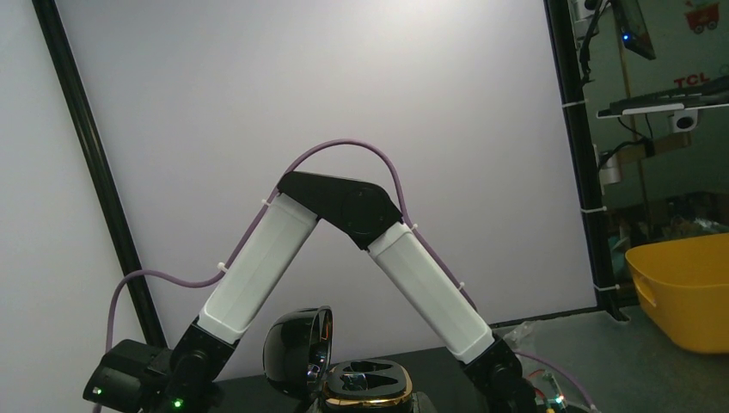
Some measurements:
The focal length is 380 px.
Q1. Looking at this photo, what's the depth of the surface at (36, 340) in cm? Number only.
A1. 66.3

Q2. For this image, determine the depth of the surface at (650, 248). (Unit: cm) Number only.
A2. 68.8

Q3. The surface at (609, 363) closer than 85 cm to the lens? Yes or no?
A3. Yes

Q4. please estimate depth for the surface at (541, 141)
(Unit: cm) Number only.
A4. 72.9

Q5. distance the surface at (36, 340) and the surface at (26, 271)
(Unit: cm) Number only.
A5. 12.5

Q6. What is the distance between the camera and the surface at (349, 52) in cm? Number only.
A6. 75.7

